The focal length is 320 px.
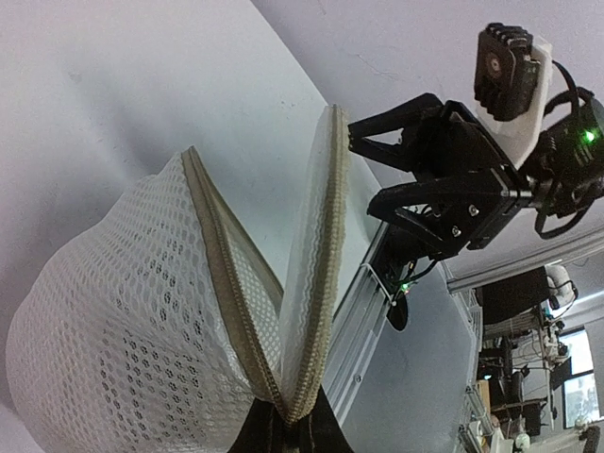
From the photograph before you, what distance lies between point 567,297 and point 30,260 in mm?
2289

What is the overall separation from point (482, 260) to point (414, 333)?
308mm

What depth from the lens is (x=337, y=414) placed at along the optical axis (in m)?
0.356

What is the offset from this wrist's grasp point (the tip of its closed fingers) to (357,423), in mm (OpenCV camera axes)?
(87, 221, 280)

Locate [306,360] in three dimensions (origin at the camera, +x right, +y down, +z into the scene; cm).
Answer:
(0.3, 3.4, 7.4)

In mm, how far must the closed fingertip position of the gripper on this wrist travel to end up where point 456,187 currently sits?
139

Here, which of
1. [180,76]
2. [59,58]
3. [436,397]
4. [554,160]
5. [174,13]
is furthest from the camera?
[436,397]

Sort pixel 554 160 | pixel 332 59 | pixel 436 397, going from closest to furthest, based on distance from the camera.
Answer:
pixel 554 160
pixel 436 397
pixel 332 59

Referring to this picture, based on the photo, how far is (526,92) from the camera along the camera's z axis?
0.139 metres

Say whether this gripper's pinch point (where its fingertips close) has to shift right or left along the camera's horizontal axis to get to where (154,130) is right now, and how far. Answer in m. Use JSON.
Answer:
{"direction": "left", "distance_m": 0.156}

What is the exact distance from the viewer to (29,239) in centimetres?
20.2

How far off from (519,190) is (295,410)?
7.08 inches

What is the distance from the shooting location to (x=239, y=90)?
0.462 meters

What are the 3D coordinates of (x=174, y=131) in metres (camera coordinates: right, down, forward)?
(-0.140, -0.105, 0.349)

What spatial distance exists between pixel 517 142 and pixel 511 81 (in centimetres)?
5.1

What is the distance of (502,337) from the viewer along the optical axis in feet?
7.980

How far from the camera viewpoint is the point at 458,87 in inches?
21.96

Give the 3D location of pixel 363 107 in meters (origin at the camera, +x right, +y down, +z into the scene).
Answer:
(0.152, -0.249, 0.663)

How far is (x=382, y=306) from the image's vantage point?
0.512 meters

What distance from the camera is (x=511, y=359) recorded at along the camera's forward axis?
2384mm

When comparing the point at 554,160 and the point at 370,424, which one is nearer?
the point at 554,160

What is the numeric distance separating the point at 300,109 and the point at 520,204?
458 mm

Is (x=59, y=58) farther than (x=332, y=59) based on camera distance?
No

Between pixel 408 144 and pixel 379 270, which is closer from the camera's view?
pixel 408 144

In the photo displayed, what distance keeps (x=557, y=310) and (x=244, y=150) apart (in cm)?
214.2

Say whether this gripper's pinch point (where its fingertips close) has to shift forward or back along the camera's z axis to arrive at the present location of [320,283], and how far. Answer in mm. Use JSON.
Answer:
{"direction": "back", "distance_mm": 17}

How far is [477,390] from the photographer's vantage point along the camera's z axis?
0.677 metres
